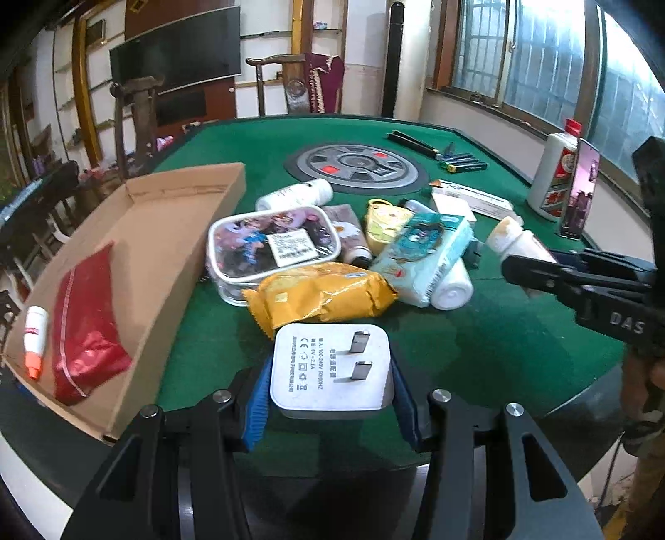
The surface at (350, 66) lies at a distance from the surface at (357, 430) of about 99.7 in.
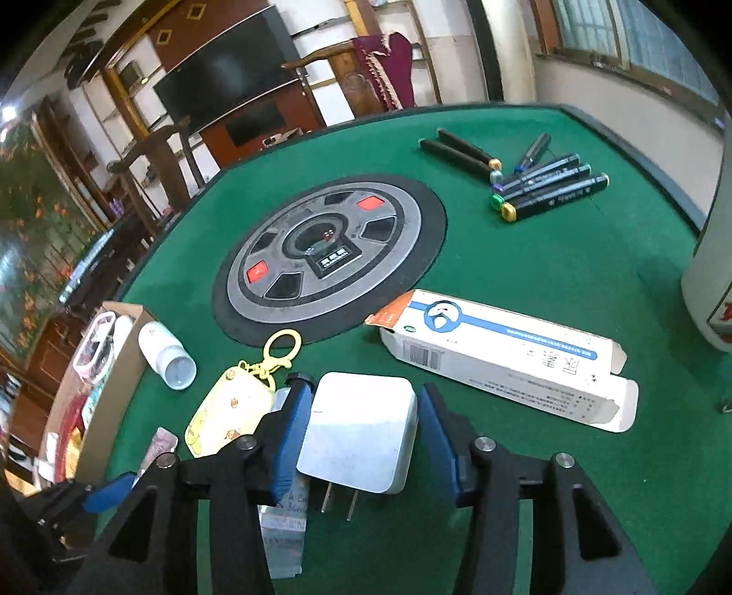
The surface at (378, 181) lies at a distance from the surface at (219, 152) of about 100.3 in.
